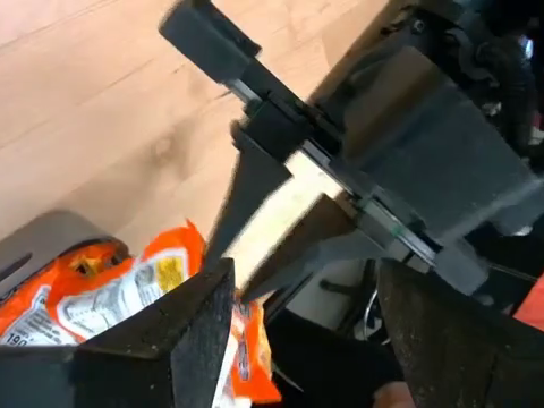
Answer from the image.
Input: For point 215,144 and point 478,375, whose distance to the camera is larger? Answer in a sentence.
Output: In this photo, of point 215,144 and point 478,375, the more distant one is point 215,144.
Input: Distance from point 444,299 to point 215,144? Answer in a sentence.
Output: distance from point 215,144 to point 444,299 is roughly 27.8 cm
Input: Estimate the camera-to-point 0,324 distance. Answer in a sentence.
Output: Relative to the camera, point 0,324 sits at a depth of 21.0 cm.
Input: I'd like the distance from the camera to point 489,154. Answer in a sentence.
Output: Along the camera's viewing axis, point 489,154 is 11.3 cm out.
